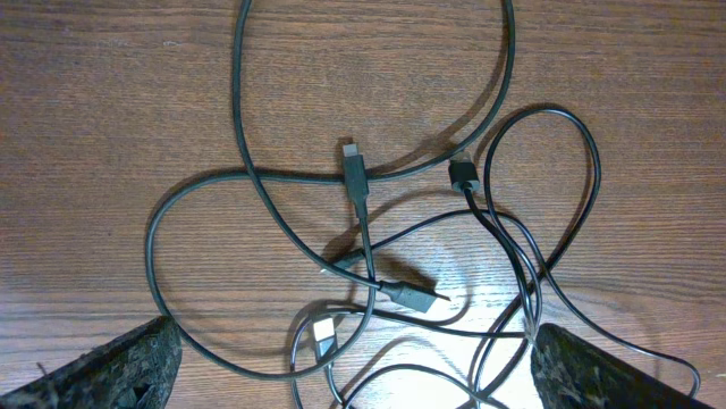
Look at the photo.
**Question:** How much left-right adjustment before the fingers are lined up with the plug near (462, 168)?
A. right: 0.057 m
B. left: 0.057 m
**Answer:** A

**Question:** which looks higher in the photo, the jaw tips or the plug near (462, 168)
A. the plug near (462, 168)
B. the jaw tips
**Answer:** A

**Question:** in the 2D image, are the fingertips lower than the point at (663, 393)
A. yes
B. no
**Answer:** B

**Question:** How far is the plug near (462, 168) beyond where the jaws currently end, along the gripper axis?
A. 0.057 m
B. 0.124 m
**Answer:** B

